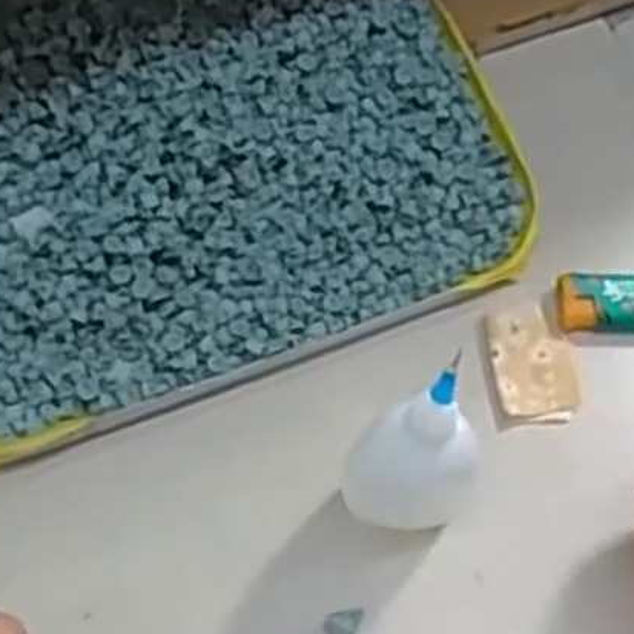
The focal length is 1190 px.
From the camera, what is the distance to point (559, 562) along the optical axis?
437 millimetres

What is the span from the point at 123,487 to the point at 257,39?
197 millimetres

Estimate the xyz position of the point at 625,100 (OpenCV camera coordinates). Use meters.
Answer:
(0.136, -0.095, 0.540)

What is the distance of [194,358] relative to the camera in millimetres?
448

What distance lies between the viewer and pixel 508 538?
17.28 inches

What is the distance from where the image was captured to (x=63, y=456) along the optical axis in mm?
432

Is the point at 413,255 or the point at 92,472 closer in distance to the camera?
the point at 92,472

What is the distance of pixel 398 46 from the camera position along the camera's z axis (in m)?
0.519

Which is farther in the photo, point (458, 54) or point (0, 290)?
point (458, 54)

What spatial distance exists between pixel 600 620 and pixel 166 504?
0.527ft

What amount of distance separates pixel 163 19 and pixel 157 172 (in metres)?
0.072

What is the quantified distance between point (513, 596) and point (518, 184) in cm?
17.4

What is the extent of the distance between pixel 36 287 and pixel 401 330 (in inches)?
5.59

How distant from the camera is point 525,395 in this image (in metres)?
0.466

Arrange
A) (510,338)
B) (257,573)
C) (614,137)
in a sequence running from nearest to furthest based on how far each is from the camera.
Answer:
(257,573) → (510,338) → (614,137)

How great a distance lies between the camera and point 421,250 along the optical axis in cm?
48.4

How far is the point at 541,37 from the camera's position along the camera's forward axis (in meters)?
0.551

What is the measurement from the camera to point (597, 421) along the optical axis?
18.38 inches

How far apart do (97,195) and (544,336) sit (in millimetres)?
185

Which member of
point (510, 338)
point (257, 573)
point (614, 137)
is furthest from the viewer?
point (614, 137)

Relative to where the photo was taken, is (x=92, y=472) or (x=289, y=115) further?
(x=289, y=115)

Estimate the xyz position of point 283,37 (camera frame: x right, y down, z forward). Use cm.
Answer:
(-1.4, -11.7, 50.7)

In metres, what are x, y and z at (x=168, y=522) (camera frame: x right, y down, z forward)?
(-0.054, 0.075, 0.431)
